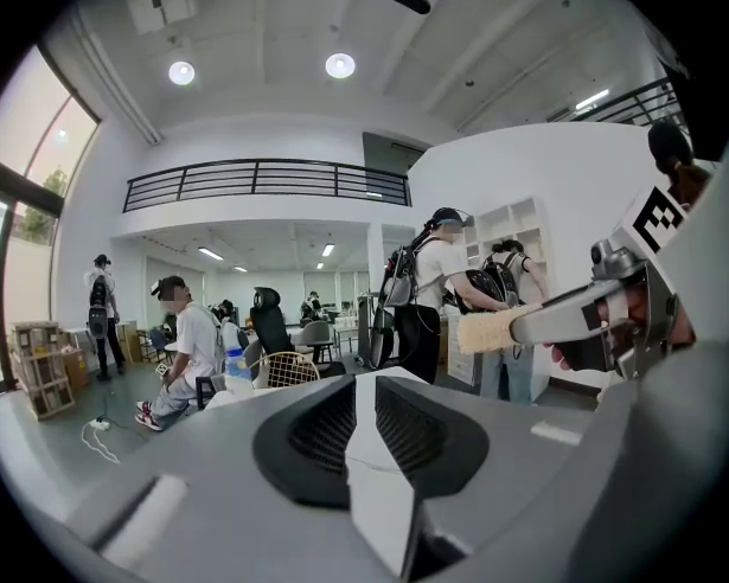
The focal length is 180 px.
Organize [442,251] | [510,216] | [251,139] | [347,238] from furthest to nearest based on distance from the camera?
[347,238], [251,139], [510,216], [442,251]

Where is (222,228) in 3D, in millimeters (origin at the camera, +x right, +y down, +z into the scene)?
(-2996, -1339, 3064)

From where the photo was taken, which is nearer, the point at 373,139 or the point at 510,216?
the point at 510,216

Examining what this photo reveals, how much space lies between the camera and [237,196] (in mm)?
2458

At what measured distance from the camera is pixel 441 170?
2639mm

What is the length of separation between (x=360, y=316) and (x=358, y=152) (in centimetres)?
373.5

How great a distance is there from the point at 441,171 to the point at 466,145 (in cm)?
63.6

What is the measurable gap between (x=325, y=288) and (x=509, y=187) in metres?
6.557

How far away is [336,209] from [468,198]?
2.183m

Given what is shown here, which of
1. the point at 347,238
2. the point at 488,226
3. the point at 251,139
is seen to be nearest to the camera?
the point at 488,226

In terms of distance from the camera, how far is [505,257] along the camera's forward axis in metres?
1.171

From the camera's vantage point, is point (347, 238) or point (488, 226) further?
point (347, 238)

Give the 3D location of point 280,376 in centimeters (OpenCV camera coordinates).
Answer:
(-54.2, 55.0, 103.1)

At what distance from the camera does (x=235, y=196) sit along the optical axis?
2.444m

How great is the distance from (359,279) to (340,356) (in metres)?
4.339

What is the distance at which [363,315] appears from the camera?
8.296 feet

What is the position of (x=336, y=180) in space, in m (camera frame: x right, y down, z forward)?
(-0.566, -2.228, 3.230)

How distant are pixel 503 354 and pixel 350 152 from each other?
4.553 m

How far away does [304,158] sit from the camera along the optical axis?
10.116ft

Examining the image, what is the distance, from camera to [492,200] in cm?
185.6

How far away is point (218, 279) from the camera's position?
18.834ft

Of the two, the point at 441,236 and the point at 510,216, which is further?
the point at 510,216

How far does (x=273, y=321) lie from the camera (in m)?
1.279
